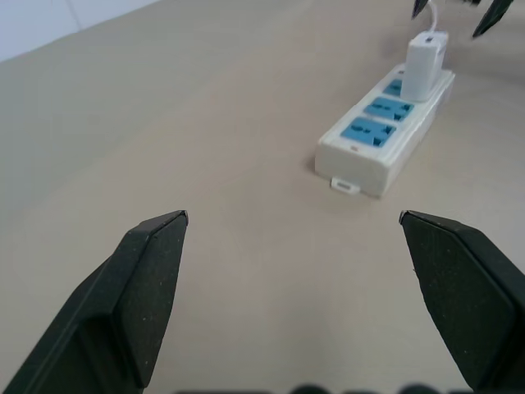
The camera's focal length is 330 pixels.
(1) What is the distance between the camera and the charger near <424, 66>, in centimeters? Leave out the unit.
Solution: 26.7
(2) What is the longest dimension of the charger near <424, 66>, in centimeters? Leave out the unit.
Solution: 6.2
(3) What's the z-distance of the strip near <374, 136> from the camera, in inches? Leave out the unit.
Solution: 9.8
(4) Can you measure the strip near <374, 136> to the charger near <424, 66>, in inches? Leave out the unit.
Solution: 3.2
